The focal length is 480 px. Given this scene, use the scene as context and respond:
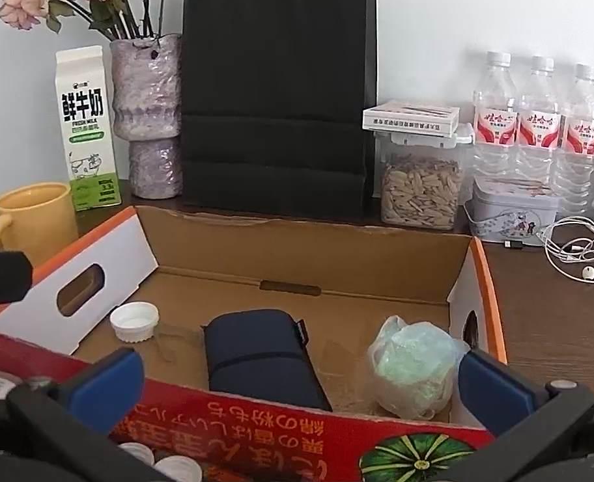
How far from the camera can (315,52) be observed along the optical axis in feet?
1.816

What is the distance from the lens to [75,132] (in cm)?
61.7

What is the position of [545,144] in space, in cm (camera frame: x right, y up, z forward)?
(32.6, 12.7, 56.9)

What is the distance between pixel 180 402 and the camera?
0.765ft

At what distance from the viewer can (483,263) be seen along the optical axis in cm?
34.3

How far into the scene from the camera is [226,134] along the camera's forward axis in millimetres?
629

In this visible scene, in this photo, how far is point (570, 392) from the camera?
8.1 centimetres

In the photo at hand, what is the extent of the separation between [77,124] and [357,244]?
440 mm

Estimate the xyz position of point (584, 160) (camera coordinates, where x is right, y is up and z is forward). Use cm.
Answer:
(38.7, 10.8, 56.4)

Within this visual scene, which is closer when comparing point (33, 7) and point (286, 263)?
point (286, 263)

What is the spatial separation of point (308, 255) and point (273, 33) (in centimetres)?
30.2

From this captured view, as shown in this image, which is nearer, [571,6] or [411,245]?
[411,245]

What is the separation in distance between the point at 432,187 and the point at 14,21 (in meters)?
0.587

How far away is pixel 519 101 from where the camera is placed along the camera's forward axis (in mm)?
578

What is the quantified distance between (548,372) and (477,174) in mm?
331

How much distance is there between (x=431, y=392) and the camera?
10.52 inches

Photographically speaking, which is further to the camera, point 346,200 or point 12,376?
point 346,200
